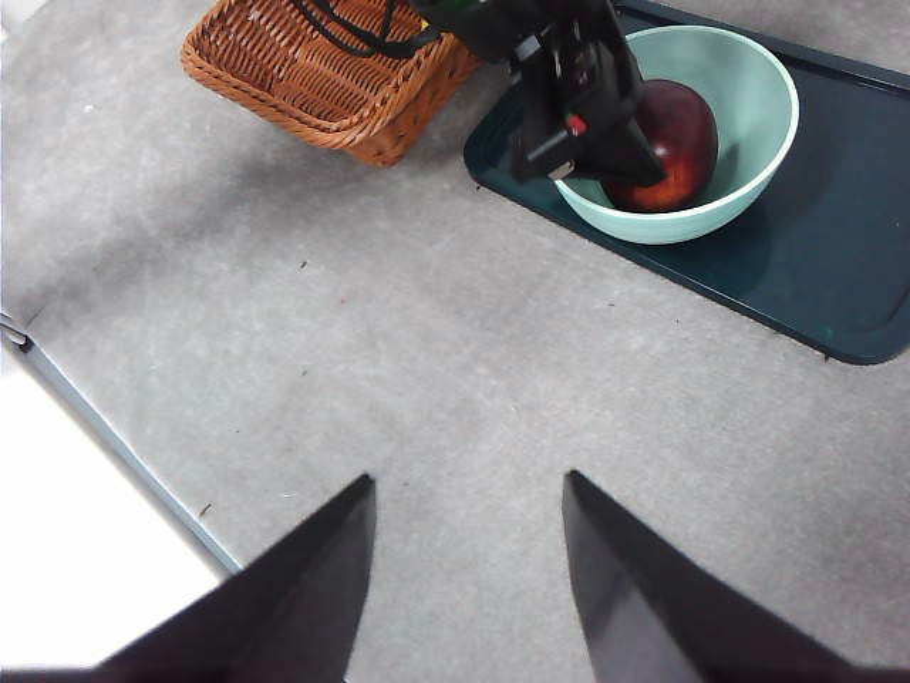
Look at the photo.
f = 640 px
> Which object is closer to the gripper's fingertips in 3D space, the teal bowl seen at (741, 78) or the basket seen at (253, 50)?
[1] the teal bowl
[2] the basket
[1] the teal bowl
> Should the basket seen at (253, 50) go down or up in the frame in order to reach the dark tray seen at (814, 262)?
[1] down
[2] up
[1] down
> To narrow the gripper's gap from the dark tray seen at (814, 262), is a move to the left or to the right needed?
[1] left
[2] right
[2] right
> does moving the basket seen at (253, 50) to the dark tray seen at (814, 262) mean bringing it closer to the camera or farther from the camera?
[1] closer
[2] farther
[1] closer
